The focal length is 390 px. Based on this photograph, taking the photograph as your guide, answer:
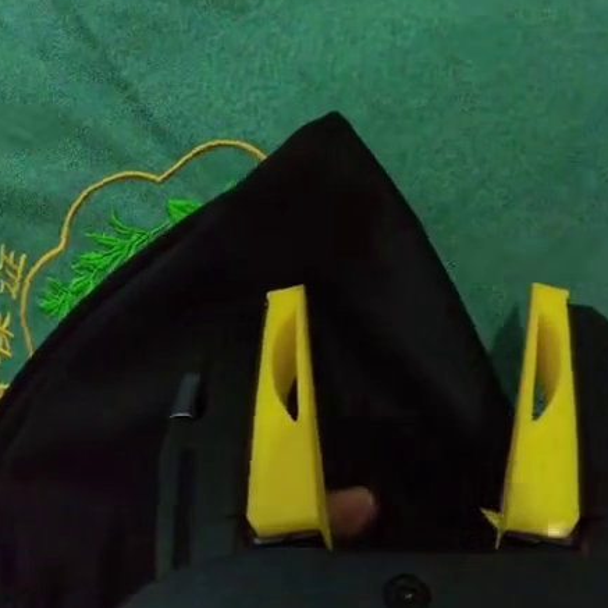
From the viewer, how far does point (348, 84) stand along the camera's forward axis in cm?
21.3

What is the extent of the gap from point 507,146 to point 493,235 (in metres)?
0.059

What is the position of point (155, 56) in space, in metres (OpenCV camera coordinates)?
(-0.104, -0.151, 0.217)

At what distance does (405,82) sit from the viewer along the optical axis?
211mm

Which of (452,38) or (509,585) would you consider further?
(452,38)

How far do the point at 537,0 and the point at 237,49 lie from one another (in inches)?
8.72

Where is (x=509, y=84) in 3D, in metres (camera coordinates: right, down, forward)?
(0.126, -0.146, 0.206)

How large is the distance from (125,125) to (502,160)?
0.234 metres

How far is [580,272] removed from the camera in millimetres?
209

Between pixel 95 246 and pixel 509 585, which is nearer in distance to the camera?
pixel 509 585

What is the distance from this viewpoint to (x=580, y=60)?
20.1 centimetres

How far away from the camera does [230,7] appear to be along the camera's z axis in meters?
0.213

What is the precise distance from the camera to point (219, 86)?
218 mm

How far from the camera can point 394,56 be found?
0.211 m

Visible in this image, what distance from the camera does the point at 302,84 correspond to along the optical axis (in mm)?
215

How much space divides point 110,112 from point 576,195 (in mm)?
306

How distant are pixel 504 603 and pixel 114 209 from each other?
0.251 m

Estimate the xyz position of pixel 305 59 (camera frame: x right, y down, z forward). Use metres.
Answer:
(-0.007, -0.148, 0.215)

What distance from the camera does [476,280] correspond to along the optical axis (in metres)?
0.213

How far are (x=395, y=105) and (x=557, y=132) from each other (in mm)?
112

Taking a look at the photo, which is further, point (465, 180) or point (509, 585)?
point (465, 180)
